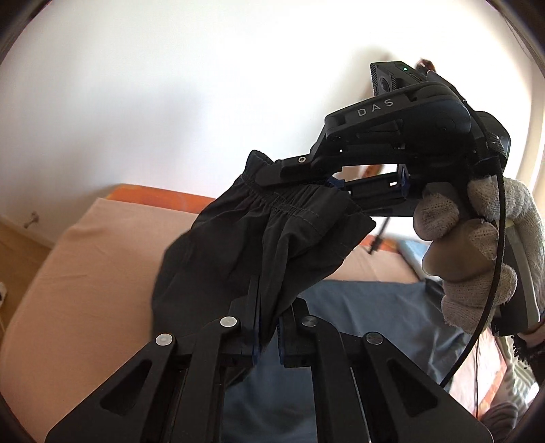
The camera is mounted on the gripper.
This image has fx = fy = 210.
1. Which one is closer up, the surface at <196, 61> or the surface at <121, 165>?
surface at <196, 61>
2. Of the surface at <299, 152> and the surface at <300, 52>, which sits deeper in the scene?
surface at <299, 152>
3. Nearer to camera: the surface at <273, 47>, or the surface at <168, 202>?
surface at <273, 47>
